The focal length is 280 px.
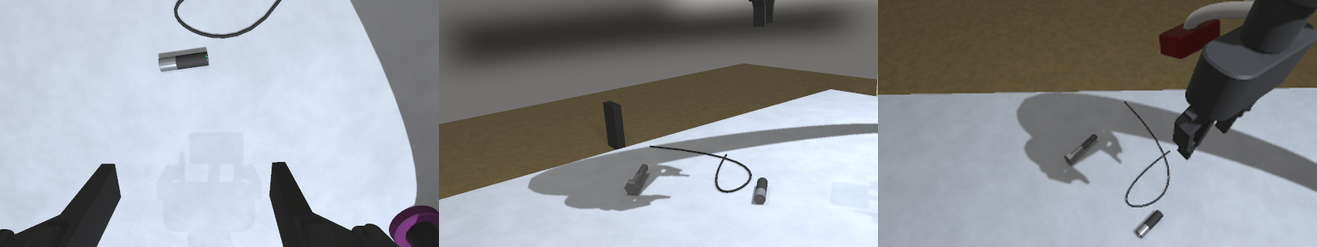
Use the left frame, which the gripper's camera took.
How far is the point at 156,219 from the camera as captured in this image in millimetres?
488

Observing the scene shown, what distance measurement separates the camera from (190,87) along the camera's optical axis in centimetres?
39.2

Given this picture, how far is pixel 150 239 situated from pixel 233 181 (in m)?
0.20

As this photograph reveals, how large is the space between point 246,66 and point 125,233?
1.205 ft

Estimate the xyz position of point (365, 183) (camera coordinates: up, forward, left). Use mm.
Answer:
(-100, 458, -243)

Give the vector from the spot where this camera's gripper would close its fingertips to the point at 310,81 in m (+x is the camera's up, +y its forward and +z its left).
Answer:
(0.083, 0.273, -0.140)

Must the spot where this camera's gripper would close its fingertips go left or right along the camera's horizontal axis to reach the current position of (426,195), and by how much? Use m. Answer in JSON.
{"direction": "right", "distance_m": 0.363}

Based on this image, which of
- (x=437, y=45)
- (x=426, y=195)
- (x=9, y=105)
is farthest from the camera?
(x=426, y=195)

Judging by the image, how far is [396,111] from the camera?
1.335 ft

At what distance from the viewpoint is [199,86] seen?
39.2 cm

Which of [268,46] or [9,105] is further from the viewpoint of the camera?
[9,105]

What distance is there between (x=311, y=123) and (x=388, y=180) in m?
0.17

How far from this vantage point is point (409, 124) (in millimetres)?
416

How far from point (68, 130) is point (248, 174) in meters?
0.29

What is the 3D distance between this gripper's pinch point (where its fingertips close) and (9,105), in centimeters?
41.6

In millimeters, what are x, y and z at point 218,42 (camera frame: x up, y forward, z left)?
(108, 368, 1)

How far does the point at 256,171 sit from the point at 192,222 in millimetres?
153

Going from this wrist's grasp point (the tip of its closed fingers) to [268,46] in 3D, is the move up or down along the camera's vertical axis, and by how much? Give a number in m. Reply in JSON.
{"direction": "up", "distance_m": 0.127}

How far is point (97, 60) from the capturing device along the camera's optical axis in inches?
14.84

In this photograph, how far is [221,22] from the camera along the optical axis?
0.36 metres

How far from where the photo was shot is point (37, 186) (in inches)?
18.08

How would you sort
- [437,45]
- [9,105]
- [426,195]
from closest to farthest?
1. [437,45]
2. [9,105]
3. [426,195]

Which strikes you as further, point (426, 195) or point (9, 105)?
point (426, 195)

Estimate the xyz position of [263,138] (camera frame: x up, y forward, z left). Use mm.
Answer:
(-23, 424, -67)

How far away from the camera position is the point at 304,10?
1.154 feet

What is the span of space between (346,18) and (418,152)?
250 mm
